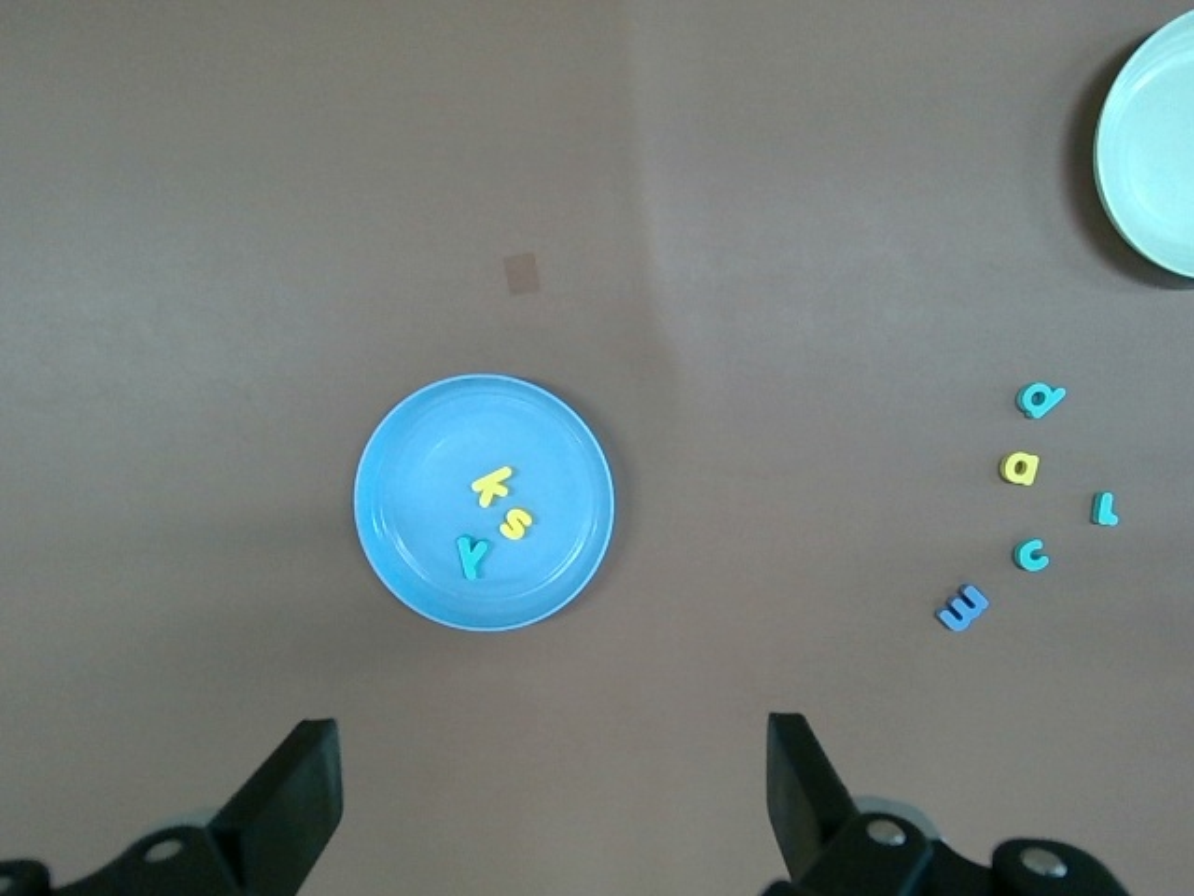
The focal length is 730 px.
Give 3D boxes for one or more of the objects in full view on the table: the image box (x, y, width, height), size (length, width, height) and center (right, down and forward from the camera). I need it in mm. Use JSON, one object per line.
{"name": "blue plate", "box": [354, 375, 260, 256], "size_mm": [194, 192, 21], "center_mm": [-86, 43, 564]}

